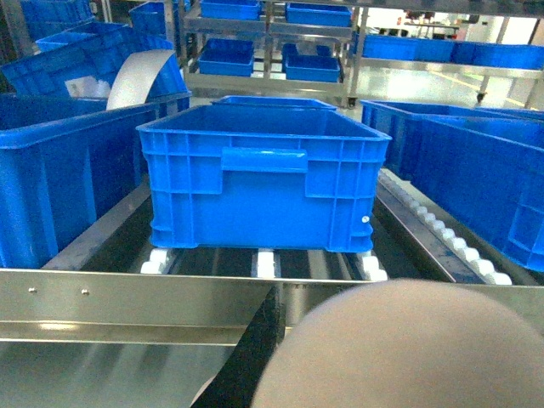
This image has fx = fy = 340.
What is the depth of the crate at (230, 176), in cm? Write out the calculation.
True span: about 28.4 cm
Endpoints: (149, 174), (375, 180)
Span in pixels = sqrt((375 - 149)^2 + (180 - 174)^2) = 226 px
Depth = focal length * true span / span in pixels = 340 * 28.4 / 226 = 42.7 cm
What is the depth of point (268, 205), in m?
0.446
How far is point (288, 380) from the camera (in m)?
0.064
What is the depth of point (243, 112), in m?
0.811
